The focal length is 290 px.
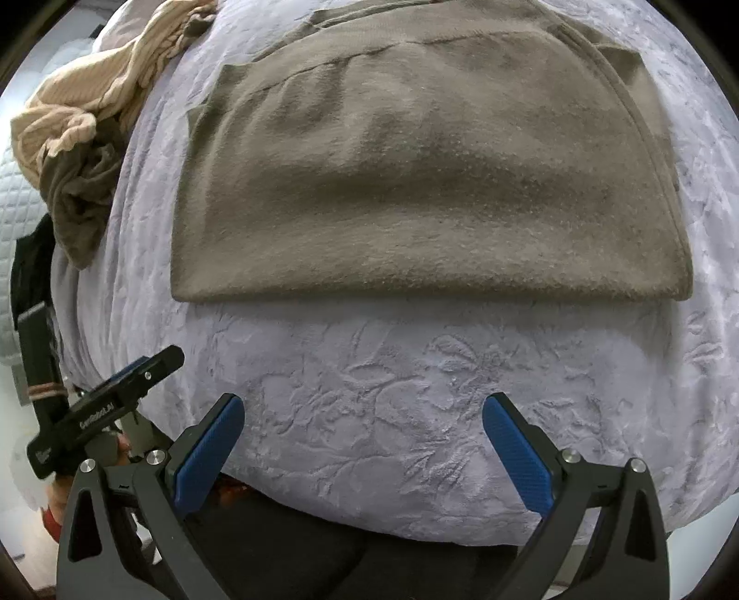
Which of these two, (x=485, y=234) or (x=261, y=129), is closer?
(x=485, y=234)

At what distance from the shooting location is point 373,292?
0.549 ft

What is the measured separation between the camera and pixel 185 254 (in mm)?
237

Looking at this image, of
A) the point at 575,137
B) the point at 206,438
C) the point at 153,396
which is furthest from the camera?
the point at 153,396

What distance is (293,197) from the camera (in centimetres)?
18.7

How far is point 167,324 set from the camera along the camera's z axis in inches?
10.87

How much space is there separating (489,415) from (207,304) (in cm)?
24.1

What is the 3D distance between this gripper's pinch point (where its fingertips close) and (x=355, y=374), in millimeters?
46

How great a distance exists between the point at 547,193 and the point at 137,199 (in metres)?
0.500

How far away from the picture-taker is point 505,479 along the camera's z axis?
14.1 cm

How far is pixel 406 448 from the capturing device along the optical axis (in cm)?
16.6

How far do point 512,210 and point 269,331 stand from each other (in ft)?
0.596

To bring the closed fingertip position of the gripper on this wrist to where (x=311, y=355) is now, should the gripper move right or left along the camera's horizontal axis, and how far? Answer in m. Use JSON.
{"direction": "left", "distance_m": 0.036}

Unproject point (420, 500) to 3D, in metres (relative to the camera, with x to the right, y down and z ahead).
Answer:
(0.040, 0.130, 0.164)

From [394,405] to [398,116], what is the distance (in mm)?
181

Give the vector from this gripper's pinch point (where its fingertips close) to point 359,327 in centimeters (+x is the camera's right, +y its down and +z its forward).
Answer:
(-0.4, -2.9, 4.4)

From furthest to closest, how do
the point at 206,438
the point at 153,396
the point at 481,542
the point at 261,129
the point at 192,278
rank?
the point at 153,396
the point at 192,278
the point at 261,129
the point at 481,542
the point at 206,438

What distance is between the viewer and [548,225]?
0.126m

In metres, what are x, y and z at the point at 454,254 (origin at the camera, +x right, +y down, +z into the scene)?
(0.050, -0.033, 0.148)

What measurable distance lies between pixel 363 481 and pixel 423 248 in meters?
0.165

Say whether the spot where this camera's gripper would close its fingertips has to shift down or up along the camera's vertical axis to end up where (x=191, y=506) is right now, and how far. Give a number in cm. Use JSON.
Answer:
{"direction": "down", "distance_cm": 1.9}

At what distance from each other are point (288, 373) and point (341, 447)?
0.066m

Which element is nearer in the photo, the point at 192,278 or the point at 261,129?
the point at 261,129

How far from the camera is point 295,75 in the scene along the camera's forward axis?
171 mm

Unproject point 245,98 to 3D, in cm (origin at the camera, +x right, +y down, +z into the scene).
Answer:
(-11.8, -21.6, 20.4)

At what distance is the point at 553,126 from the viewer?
0.114m

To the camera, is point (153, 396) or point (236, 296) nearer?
point (236, 296)
